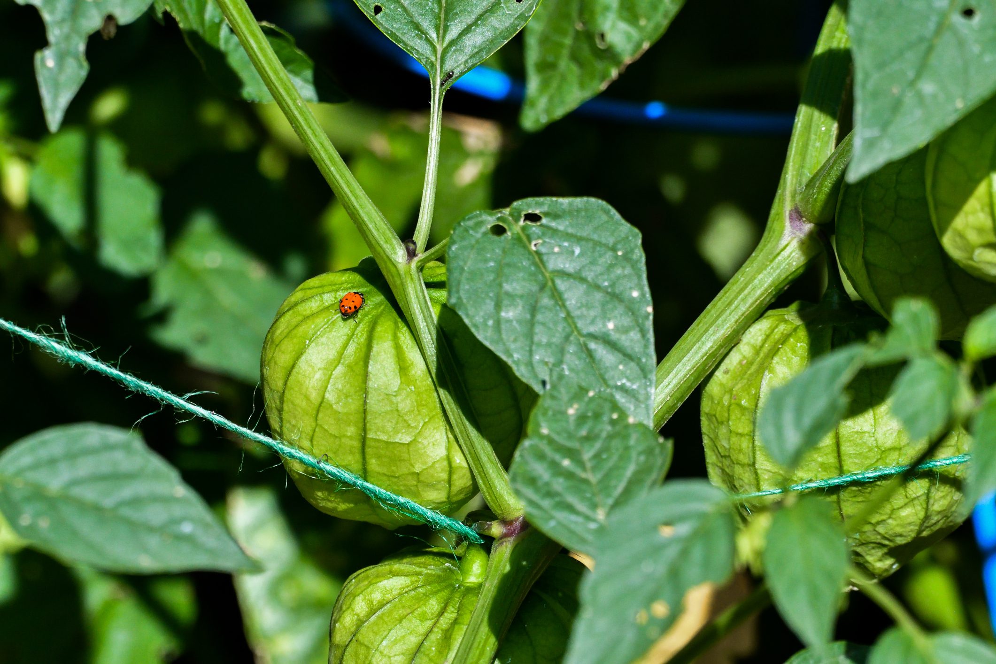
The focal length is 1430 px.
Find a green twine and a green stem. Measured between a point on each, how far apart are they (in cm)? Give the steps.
Green twine: at (860, 476), depth ≈ 30.1 cm
Green stem: at (455, 398), depth ≈ 29.7 cm
Difference in the image plane ≈ 8.7 cm
Depth difference = 30.1 - 29.7 = 0.4 cm
Distance = √(difference in the image plane² + depth difference²) = √(8.7² + 0.4²) = 8.7 cm
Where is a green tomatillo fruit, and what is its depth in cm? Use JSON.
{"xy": [841, 447], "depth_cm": 30.6}
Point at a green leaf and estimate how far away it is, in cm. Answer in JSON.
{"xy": [559, 296], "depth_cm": 27.8}
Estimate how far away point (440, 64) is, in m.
0.314
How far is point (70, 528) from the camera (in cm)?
24.1
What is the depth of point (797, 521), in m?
0.231
